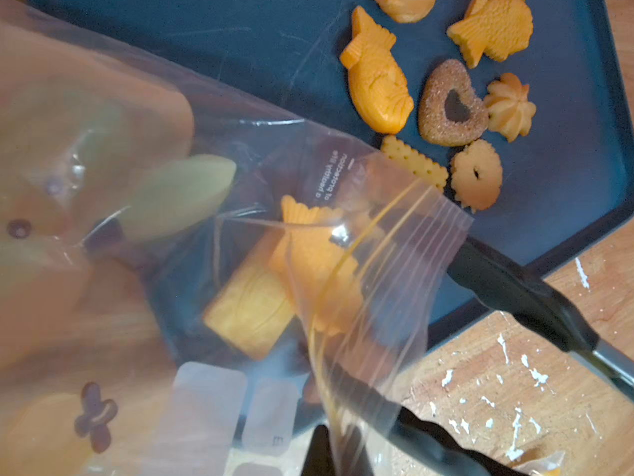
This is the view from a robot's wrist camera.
Operator: What's the camera's distance to the spot at pixel (110, 9)?
(A) 16 cm
(B) 23 cm
(C) 35 cm
Robot: (A) 16 cm
Operator: Need the farther of the spot at pixel (243, 2) and the spot at pixel (27, 418) from the camera.
(A) the spot at pixel (243, 2)
(B) the spot at pixel (27, 418)
Robot: (A) the spot at pixel (243, 2)
Operator: Guess how far the spot at pixel (522, 57) is from the lens.
(A) 24 cm
(B) 8 cm
(C) 14 cm
Robot: (A) 24 cm
Operator: What's the z-distance of the spot at pixel (631, 464) from the camera?
(A) 13 cm
(B) 58 cm
(C) 126 cm
(D) 27 cm
Robot: (D) 27 cm
Operator: the spot at pixel (476, 27) vs the spot at pixel (274, 74), which is further away
(A) the spot at pixel (274, 74)
(B) the spot at pixel (476, 27)
Robot: (B) the spot at pixel (476, 27)
